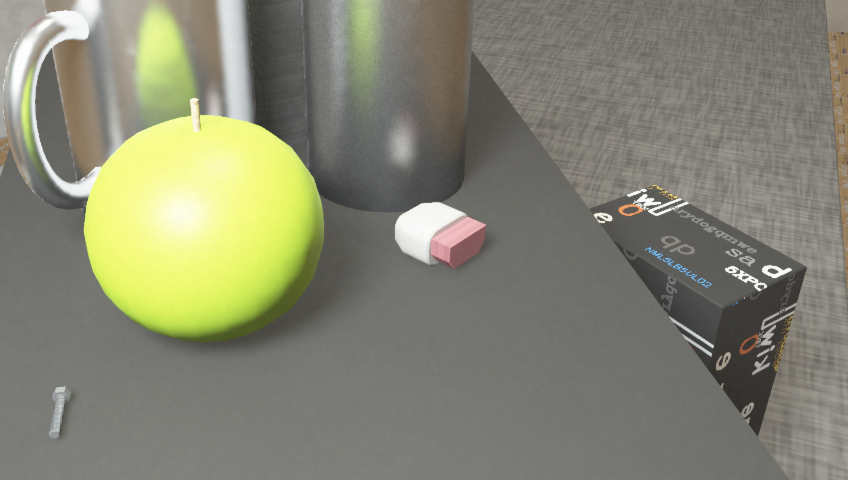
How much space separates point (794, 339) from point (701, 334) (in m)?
0.285

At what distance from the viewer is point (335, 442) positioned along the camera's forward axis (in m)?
0.281

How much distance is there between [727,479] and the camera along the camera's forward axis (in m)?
0.273

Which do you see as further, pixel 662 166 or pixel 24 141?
pixel 662 166

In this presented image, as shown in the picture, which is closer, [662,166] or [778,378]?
[778,378]

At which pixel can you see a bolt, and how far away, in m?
[58, 411], 0.284 m

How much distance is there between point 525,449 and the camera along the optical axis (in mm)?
281

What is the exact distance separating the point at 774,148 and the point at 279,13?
679 millimetres

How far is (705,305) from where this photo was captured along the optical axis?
0.424m

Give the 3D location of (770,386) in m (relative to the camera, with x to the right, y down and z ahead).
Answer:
(0.178, 0.075, 0.484)

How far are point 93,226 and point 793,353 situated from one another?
528 millimetres

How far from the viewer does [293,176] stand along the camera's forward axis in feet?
0.980

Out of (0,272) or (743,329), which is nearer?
(0,272)

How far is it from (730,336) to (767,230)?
41.0 centimetres

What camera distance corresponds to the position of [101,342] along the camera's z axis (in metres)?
0.318

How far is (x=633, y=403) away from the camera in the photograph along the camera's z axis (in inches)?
11.80

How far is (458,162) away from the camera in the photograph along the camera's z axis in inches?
16.04

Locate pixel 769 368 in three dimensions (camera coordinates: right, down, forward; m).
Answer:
(0.173, 0.064, 0.473)
